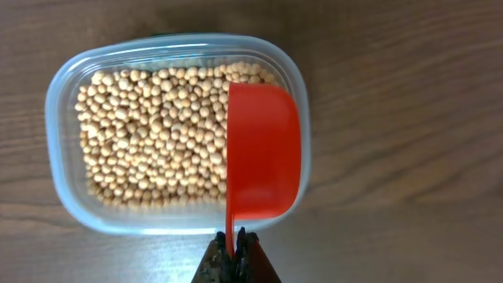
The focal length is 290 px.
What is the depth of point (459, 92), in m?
0.22
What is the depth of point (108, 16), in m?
0.23
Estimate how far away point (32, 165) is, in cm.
25.5
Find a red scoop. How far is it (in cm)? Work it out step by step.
Position in the image: (264, 124)
Opposite edges: (227, 168), (300, 169)
Apparent size = √((300 - 227)² + (169 - 168)²) = 73 px
Actual size ≈ 2.6 cm
Distance = focal length · actual size / apparent size = 290 · 2.6 / 73 = 10.3 cm
